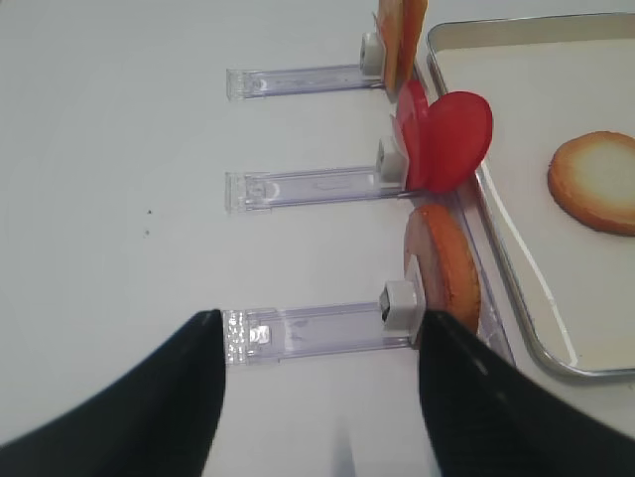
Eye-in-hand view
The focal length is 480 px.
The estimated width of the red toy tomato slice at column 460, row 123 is 1.7 in.
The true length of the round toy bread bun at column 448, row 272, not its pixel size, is 3.1 in.
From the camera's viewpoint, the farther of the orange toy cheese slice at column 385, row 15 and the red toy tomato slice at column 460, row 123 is the orange toy cheese slice.
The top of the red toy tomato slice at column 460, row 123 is 2.9 in above the tabletop.
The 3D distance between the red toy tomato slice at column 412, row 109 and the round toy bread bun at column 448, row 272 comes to 6.0 in.
